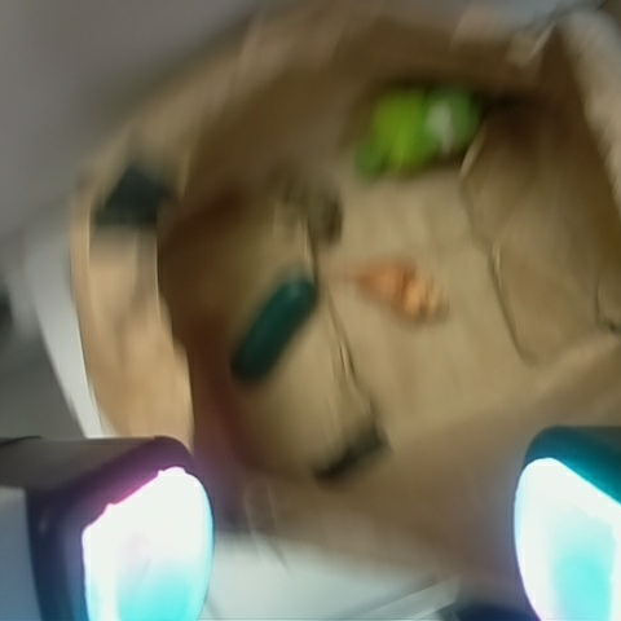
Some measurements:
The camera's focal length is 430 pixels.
### The length of the green animal at (410, 126) is what?
Roughly 6.3 cm.

### Can I get the width of the green animal at (410, 126)?
Roughly 4.3 cm.

### From this vantage point, how far off is the shell at (400, 289)?
Roughly 23.5 cm.

